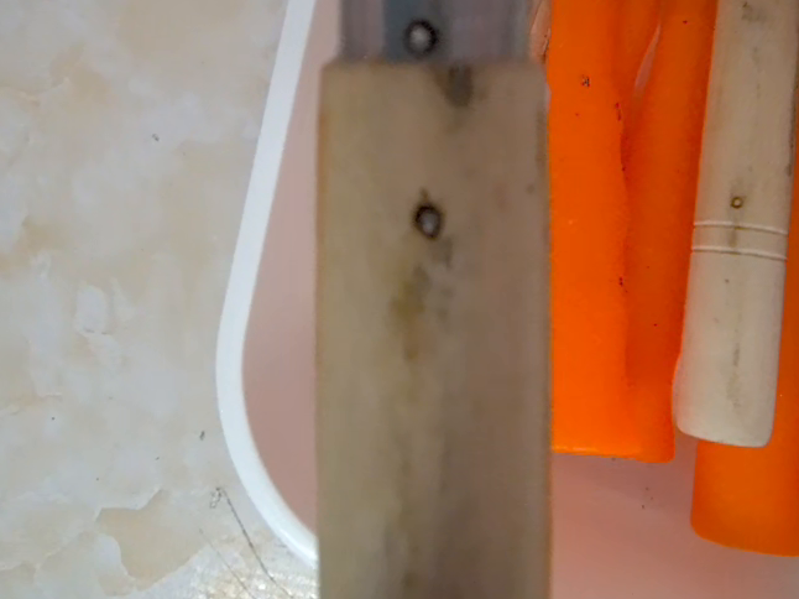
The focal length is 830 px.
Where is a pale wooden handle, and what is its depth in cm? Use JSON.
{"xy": [727, 374], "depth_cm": 20.9}
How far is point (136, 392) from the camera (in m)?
0.302
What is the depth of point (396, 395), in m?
0.071
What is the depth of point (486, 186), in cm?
7.1
